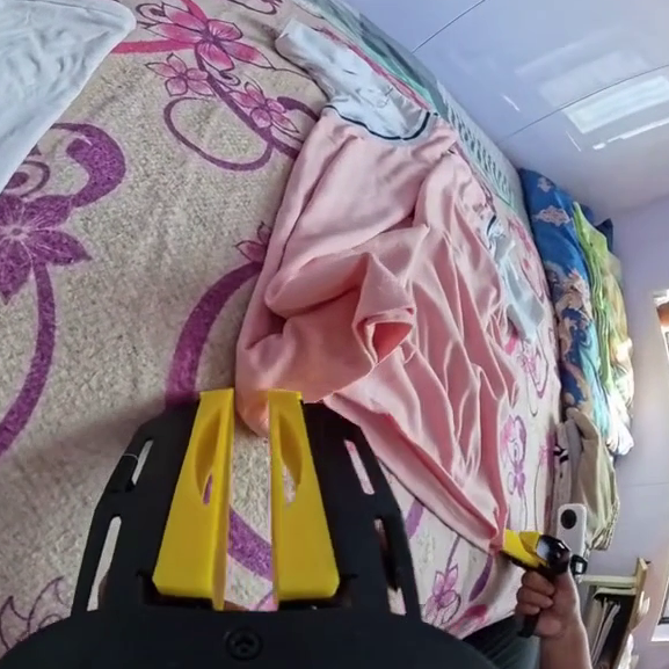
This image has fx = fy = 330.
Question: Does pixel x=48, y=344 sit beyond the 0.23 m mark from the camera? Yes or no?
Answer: No.

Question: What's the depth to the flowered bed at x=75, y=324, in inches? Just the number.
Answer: 4.7

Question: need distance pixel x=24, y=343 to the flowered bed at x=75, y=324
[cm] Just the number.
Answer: 2.6

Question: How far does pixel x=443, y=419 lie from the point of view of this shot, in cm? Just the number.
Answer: 31.3

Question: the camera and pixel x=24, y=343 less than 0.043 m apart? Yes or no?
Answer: No.

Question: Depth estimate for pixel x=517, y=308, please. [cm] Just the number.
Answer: 64.5

